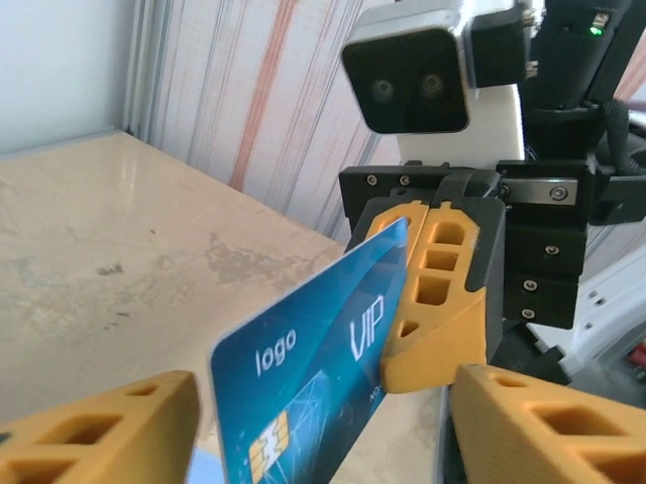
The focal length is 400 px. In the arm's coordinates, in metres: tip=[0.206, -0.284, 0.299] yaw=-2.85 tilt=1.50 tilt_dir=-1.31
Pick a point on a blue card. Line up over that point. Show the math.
Blue card: pixel (303, 393)
Going straight down, the gripper lands at: (322, 382)
Error right in the picture ≈ -0.006 m
Error up in the picture ≈ -0.009 m
Picture right, in the arm's axes = (cos(yaw), sin(yaw)) = (cos(-2.85), sin(-2.85)) = (-0.958, -0.287)
Picture up, in the arm's axes = (-sin(yaw), cos(yaw)) = (0.287, -0.958)
Move = error right × picture right + error up × picture up = -0.006 × (-0.958, -0.287) + (-0.009) × (0.287, -0.958) = (0.003, 0.010) m
New position = tip + move = (0.206, -0.284) + (0.003, 0.010) = (0.209, -0.274) m
Distance to move = √(0.003² + 0.010²) = 0.010 m
Already lined up (within 0.02 m)? 0.010 < 0.02, so yes
